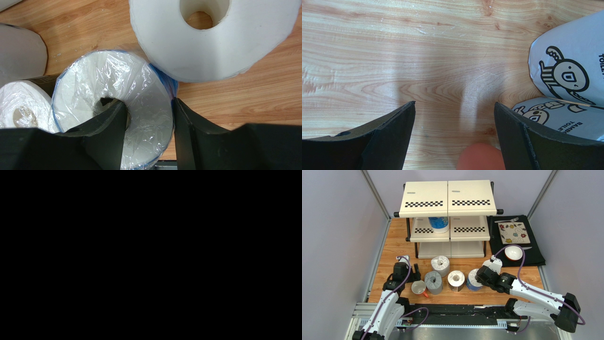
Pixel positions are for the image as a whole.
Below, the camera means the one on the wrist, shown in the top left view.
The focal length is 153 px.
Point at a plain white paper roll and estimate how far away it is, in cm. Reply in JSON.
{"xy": [212, 46], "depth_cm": 10.9}
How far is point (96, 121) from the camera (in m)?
0.089
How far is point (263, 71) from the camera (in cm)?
19.0
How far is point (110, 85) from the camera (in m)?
0.130
